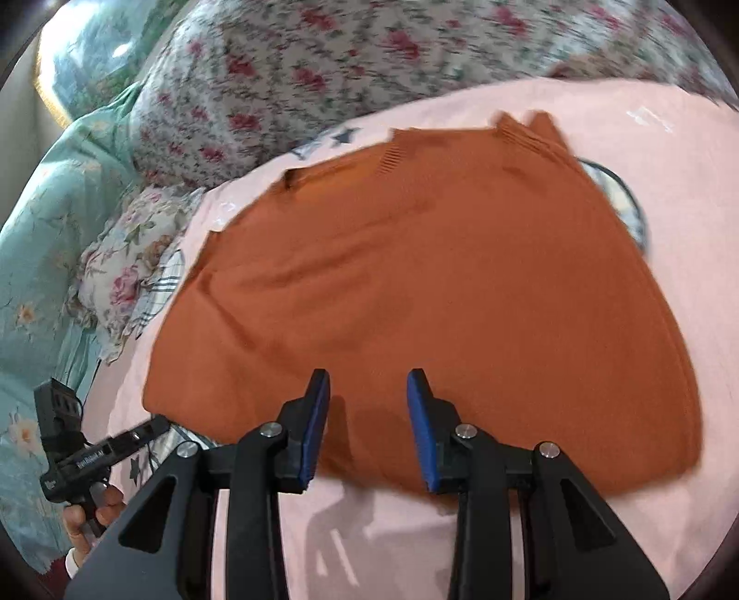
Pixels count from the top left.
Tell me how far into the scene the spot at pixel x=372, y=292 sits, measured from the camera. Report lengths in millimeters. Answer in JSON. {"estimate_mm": 201}
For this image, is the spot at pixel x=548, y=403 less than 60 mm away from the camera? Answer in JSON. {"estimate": false}
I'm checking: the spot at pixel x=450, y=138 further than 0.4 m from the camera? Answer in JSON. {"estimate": false}
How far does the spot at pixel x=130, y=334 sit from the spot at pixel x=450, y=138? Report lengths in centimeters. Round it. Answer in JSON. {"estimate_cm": 67}
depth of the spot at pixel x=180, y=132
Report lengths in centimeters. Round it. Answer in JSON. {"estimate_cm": 41}
